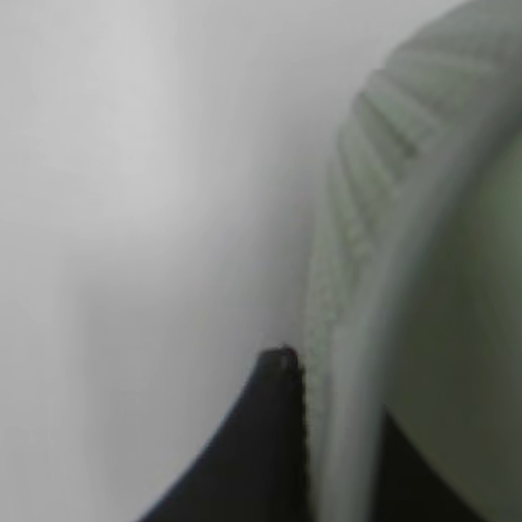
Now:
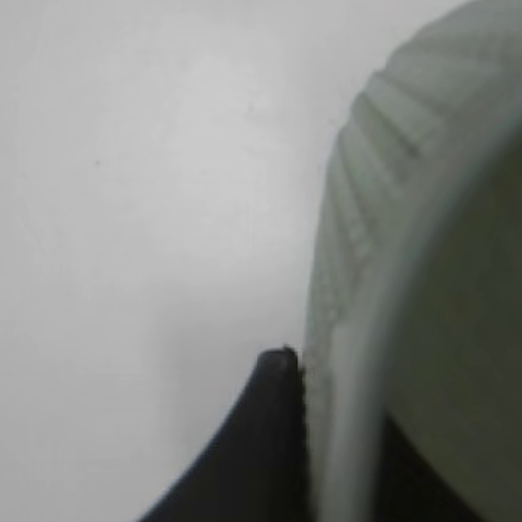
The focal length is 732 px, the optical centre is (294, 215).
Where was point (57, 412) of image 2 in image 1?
[4, 297]
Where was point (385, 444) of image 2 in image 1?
on the gripper
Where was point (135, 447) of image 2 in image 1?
[89, 337]
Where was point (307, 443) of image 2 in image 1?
on the gripper
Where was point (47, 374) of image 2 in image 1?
out of view
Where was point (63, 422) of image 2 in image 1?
[10, 309]
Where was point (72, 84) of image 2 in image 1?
out of view
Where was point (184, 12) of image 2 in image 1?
out of view
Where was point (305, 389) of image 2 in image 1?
on the gripper
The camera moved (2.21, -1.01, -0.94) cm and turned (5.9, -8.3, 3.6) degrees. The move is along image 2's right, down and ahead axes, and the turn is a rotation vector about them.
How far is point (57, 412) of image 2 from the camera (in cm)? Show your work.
Match in image 1: (4, 297)
Lens distortion: small
Corrected for the turn = (4, 297) rotated by (-5.9, 8.3, -3.6) degrees = (125, 384)
Shift in x = 125 − 57 = 68 px
Pixels from centre = 125 − 294 = -169 px
Depth = (focal length × move right − pixels from centre × move ahead) ÷ shift = (732 × 2.21 − (-169) × (-0.94)) ÷ 68 = (1617.72 − 158.86) ÷ 68 = 1458.86 ÷ 68 = 21.5 cm
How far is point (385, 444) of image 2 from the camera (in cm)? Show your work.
Match in image 1: it moves with the camera, so can't triangulate
Estimated depth ≈ 8.8 cm
